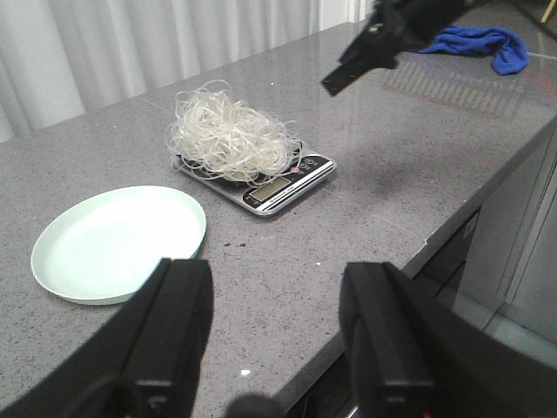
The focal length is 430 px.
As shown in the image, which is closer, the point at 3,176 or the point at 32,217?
the point at 32,217

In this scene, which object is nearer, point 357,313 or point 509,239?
point 357,313

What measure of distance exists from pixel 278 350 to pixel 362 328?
296 mm

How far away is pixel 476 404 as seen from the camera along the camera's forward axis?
66 mm

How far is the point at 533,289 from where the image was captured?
50.14 inches

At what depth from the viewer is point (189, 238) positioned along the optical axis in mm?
484

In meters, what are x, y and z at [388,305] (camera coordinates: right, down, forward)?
(0.024, 0.026, 0.096)

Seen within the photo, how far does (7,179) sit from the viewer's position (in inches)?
24.27

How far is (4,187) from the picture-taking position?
602 millimetres

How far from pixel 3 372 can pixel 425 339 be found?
0.403 m

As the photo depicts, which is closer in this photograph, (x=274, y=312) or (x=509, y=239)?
(x=274, y=312)

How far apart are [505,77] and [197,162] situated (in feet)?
2.123

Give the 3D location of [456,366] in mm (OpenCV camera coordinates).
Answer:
(29, 29, 71)

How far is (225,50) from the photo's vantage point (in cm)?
98.7

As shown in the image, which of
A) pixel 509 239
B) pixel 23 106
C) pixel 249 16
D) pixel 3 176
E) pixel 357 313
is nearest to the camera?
pixel 357 313

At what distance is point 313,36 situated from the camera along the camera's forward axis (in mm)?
1134

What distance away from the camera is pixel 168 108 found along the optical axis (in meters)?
0.801

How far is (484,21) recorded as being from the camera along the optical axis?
1.154 metres

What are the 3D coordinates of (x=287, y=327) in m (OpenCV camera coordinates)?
(0.008, 0.125, 0.386)

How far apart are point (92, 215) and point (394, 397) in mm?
512

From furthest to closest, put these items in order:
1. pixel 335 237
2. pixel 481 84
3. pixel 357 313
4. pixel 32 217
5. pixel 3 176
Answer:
pixel 481 84
pixel 3 176
pixel 32 217
pixel 335 237
pixel 357 313

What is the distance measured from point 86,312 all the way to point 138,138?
0.357 meters

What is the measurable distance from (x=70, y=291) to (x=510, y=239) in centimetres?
118.4
